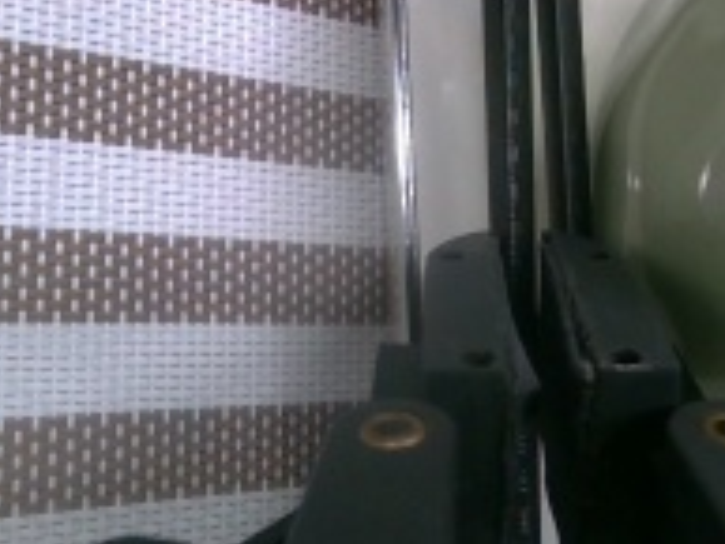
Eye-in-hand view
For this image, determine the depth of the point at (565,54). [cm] 9.4 cm.
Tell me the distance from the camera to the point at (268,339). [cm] 11.4 cm.
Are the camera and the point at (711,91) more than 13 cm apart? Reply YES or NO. NO.
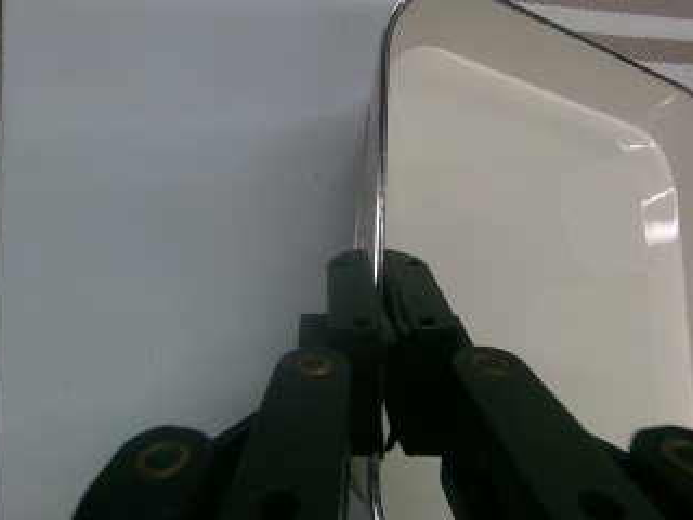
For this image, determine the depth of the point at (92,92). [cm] 14.5 cm.
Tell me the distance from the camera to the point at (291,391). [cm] 6.7 cm.
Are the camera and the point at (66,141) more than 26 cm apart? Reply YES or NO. NO.
